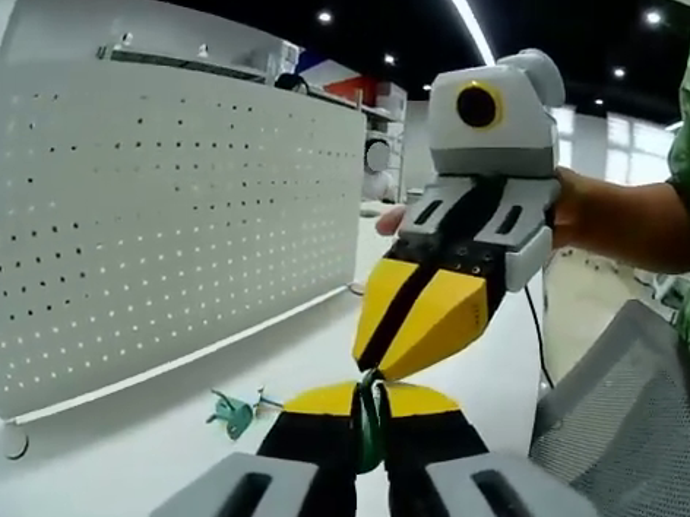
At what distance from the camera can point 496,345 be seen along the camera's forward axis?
1.490 feet

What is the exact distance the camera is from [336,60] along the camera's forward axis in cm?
389.0

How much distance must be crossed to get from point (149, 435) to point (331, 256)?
45.0 centimetres

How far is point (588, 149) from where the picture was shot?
388.9 centimetres

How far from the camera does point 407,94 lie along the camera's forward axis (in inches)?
203.93

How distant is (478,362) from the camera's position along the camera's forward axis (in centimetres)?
41.0

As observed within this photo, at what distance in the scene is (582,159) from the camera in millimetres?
4008

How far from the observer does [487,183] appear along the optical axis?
0.161 metres

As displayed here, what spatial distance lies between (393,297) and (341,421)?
5.2 cm

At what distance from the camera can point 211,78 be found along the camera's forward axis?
11.93 inches

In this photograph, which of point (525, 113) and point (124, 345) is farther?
point (124, 345)

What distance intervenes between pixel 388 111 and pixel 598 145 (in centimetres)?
379.9

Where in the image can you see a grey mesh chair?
(620, 390)

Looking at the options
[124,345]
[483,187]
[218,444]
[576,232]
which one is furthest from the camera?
[124,345]

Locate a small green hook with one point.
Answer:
(369, 408)

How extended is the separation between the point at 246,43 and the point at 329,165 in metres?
3.206

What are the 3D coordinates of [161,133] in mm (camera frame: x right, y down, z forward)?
(-206, -133, 278)

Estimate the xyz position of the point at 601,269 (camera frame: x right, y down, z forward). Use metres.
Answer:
(3.706, 0.240, 3.349)

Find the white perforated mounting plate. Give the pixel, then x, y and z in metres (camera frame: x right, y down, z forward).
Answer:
(152, 230), at (-0.220, -0.028, 0.302)

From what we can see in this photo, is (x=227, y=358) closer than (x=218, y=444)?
No

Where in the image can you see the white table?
(94, 485)
